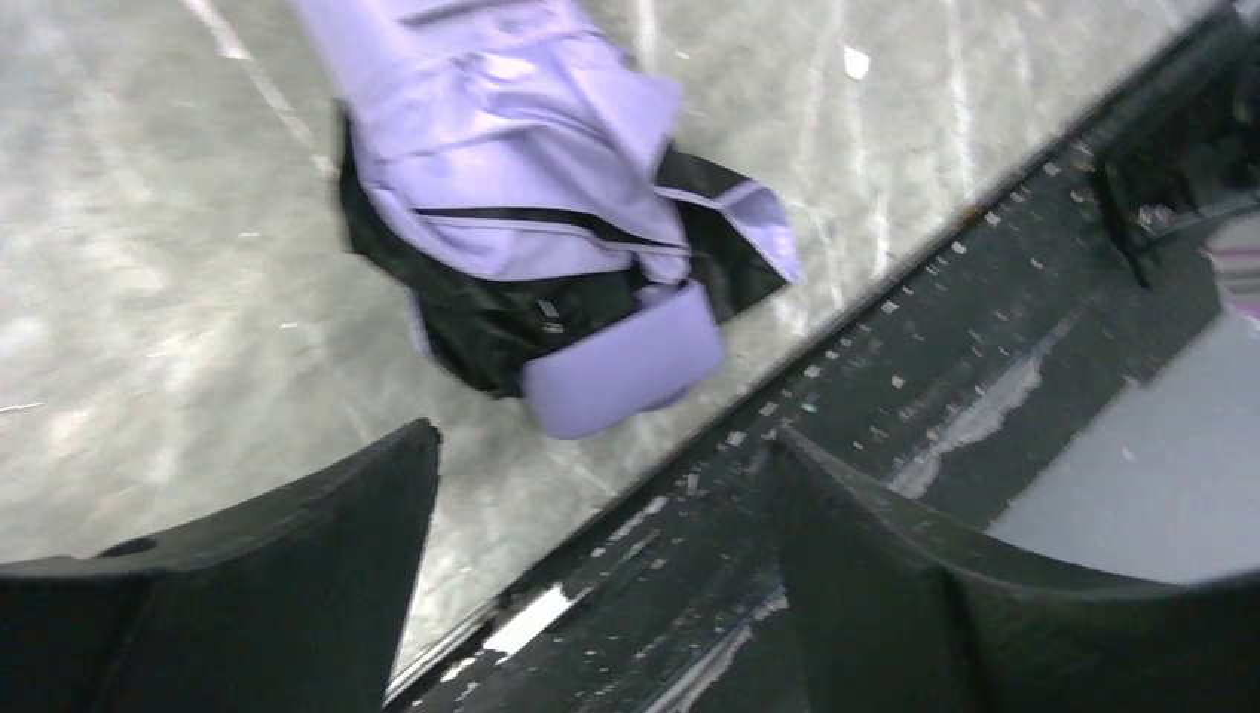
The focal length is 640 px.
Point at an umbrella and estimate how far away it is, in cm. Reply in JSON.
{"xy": [520, 193], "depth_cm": 13.7}
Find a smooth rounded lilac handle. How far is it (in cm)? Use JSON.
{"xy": [626, 381], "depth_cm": 15.9}
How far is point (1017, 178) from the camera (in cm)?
26.4
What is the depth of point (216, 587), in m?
0.07
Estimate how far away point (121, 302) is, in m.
0.16
